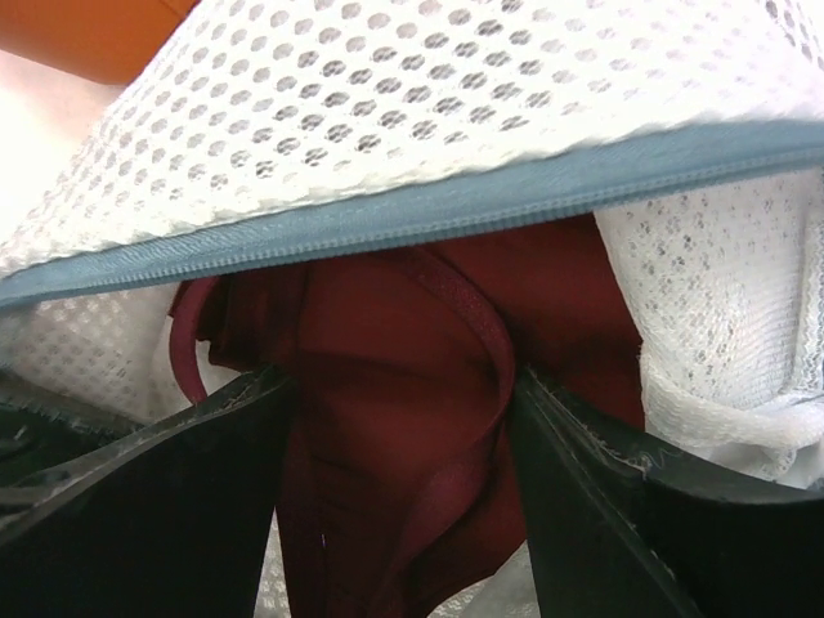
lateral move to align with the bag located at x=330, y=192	0.8 cm to the left
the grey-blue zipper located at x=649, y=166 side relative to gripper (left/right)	right
